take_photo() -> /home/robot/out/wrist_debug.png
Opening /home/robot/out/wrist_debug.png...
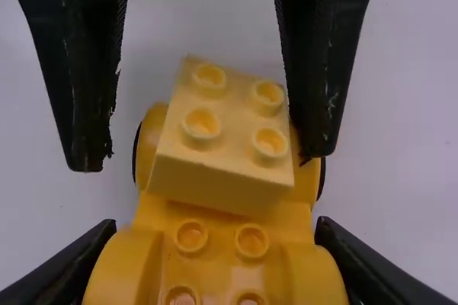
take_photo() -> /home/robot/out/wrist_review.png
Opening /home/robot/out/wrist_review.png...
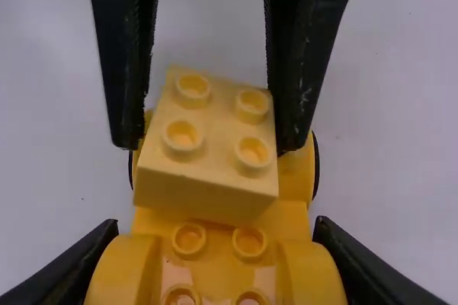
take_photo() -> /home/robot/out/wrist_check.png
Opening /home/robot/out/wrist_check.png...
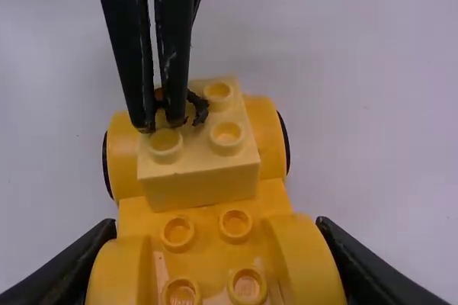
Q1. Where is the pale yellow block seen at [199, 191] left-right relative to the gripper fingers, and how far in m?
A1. Left 0.005 m

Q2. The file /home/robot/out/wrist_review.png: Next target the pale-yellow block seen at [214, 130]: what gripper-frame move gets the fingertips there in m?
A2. Left 0.001 m, up 0.039 m, back 0.003 m

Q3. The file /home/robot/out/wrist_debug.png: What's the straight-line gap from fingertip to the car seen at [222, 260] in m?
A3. Roughly 0.019 m

